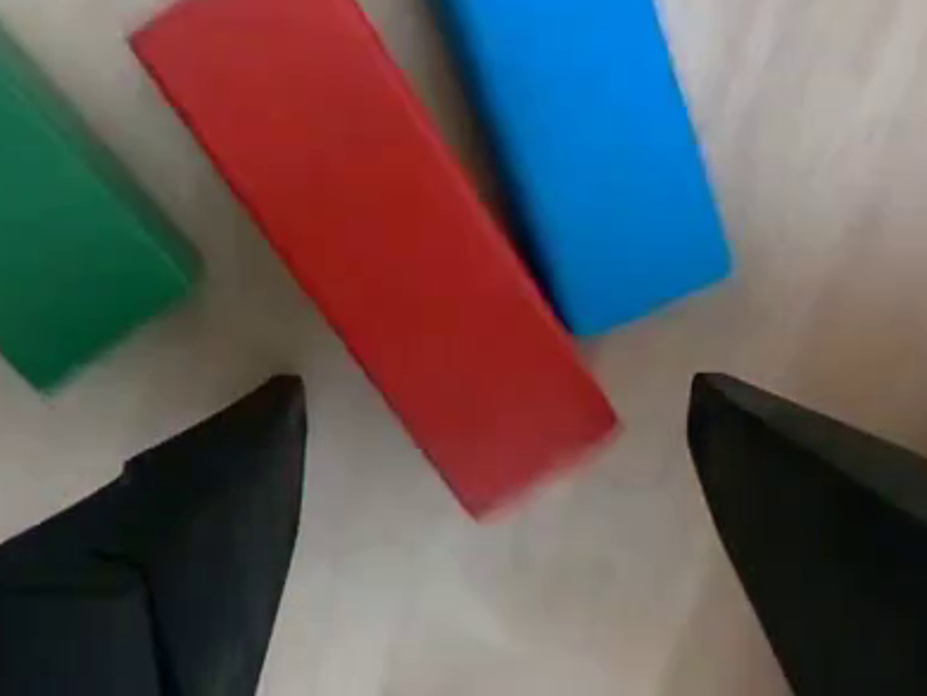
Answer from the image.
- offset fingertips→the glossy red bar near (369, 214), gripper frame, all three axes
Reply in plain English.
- Go 17 millimeters to the left, 29 millimeters up and 6 millimeters back.
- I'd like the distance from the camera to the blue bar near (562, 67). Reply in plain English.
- About 95 millimeters.
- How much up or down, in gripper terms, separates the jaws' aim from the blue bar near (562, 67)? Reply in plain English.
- The blue bar near (562, 67) is 46 millimeters up.
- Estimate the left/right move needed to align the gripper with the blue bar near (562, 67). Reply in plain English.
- Estimate: 7 millimeters to the right.
